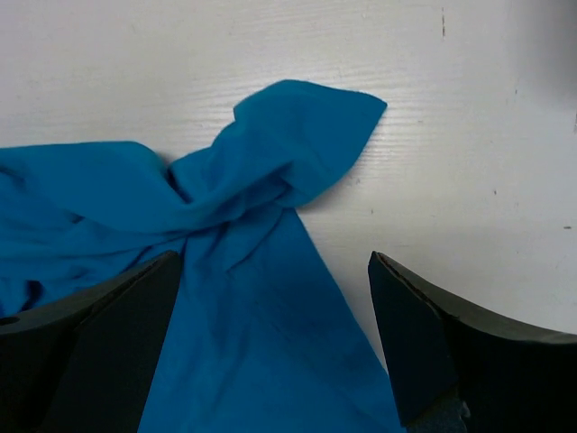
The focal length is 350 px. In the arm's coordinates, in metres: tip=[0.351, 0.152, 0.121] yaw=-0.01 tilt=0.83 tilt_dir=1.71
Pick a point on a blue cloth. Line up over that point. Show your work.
Blue cloth: pixel (267, 352)
Spot straight below the gripper: (303, 235)
Gap right in the picture ≈ -0.027 m
Gap up in the picture ≈ -0.089 m
Picture right, in the arm's axes = (cos(yaw), sin(yaw)) = (cos(-0.01), sin(-0.01)) = (1.000, -0.010)
Picture up, in the arm's axes = (-sin(yaw), cos(yaw)) = (0.010, 1.000)
Move = gap right × picture right + gap up × picture up = -0.027 × (1.000, -0.010) + (-0.089) × (0.010, 1.000) = (-0.028, -0.089) m
Goal = tip + move = (0.351, 0.152) + (-0.028, -0.089) = (0.323, 0.063) m
Length of the move = √((-0.028)² + (-0.089)²) = 0.093 m
Lined up before the move (within 0.02 m)? 0.093 ≥ 0.02, so no
